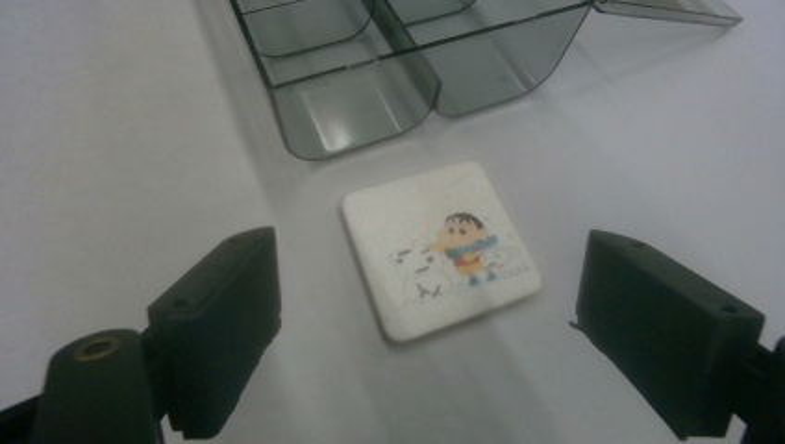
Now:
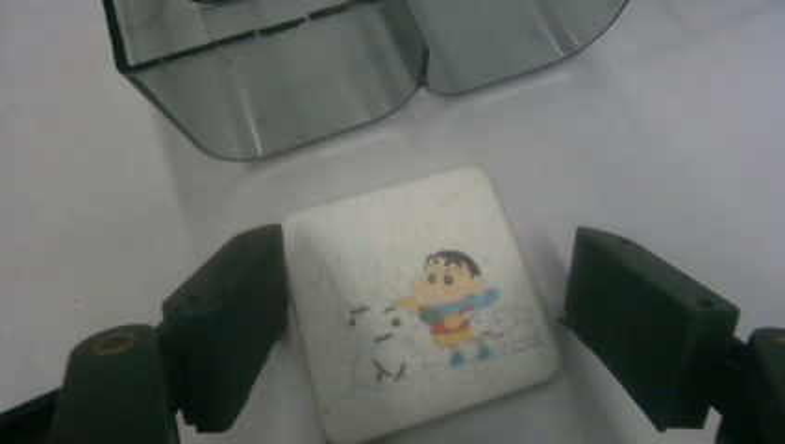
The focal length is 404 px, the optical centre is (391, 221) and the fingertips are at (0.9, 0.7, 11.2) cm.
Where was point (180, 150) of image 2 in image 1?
[261, 155]
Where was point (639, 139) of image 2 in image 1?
[582, 145]
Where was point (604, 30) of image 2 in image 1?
[550, 73]
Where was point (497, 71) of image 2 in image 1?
[481, 100]
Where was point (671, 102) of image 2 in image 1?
[600, 121]
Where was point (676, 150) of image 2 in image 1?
[608, 152]
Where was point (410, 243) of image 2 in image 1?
[434, 209]
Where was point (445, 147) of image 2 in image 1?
[450, 150]
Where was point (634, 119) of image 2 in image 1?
[577, 132]
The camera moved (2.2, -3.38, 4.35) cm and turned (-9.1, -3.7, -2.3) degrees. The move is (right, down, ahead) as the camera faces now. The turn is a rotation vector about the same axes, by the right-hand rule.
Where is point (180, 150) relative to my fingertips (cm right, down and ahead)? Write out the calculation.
Match in image 1: (261, 155)
Lens distortion: small
Corrected for the turn = (261, 155) rotated by (9.1, 3.7, 2.3) degrees = (289, 84)
Shift in x = 289 - 180 = 109 px
Pixels from centre = 289 - 391 = -102 px
Depth = (focal length * move right - pixels from centre * move ahead) / shift = (404 * 2.2 - (-102) * 4.35) / 109 = (888.8 - (-443.7)) / 109 = 1332.5 / 109 = 12.2 cm
Right of the camera = (x - centre x) * depth / focal length = (180 - 391) * 12.2 / 404 = -6.4 cm
Down from the camera = (y - centre y) * depth / focal length = (150 - 221) * 12.2 / 404 = -2.1 cm
From the fingertips = (right, down, depth) - fingertips = (-6.4, -2.1, 12.2) - (0.9, 0.7, 11.2) = (-7.3, -2.8, 1.0) cm
Between the fingers? no
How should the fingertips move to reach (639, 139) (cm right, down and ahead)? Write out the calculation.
Match in image 1: (582, 145)
Lens distortion: small
Corrected for the turn = (582, 145) rotated by (9.1, 3.7, 2.3) degrees = (629, 81)
Shift in y = 81 - 139 = -58 px
Pixels from centre = 81 - 221 = -140 px
Depth = (focal length * move down - pixels from centre * move ahead) / shift = (404 * (-3.38) - (-140) * 4.35) / (-58) = (-1365.52 - (-609)) / (-58) = -756.52 / (-58) = 13.0 cm
Right of the camera = (x - centre x) * depth / focal length = (639 - 391) * 13.0 / 404 = 8.0 cm
Down from the camera = (y - centre y) * depth / focal length = (139 - 221) * 13.0 / 404 = -2.6 cm
From the fingertips = (right, down, depth) - fingertips = (8.0, -2.6, 13.0) - (0.9, 0.7, 11.2) = (7.1, -3.3, 1.8) cm
Between the fingers? no
